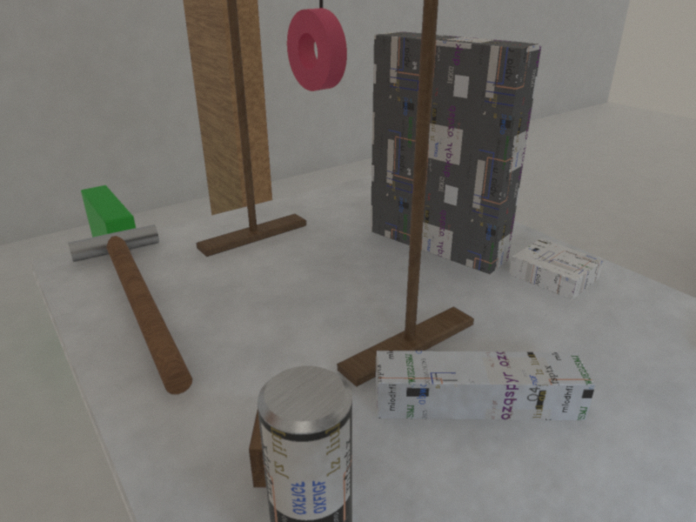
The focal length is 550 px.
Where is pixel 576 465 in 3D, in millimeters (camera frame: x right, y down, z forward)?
(177, 159, 425)

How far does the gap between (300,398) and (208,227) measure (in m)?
0.56

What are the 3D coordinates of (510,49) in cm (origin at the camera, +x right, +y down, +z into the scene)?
(16.7, -21.8, 56.5)

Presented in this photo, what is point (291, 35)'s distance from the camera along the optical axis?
0.53 metres

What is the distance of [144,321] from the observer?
55.7 centimetres

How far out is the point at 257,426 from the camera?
0.41m

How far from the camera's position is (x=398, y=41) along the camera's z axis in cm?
64.8

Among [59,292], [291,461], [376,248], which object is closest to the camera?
[291,461]

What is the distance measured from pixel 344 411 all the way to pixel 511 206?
1.476ft

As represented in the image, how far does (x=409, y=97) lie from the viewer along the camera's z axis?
66.7 cm

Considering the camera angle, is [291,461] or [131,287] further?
[131,287]

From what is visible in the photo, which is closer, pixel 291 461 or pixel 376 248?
pixel 291 461

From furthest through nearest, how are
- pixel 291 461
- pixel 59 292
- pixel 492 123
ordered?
pixel 59 292
pixel 492 123
pixel 291 461

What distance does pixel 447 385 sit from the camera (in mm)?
450

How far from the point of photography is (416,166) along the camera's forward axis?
1.510 ft

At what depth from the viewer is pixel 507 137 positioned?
602mm

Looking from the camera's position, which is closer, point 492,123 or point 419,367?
point 419,367

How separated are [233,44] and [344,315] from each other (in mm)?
346

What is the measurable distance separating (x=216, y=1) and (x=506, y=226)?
1.34 metres

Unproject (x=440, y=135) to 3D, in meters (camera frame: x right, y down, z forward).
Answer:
(0.111, -0.151, 0.657)

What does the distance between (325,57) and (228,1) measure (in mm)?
214

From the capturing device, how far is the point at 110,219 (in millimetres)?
1574

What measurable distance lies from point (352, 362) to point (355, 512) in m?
0.15
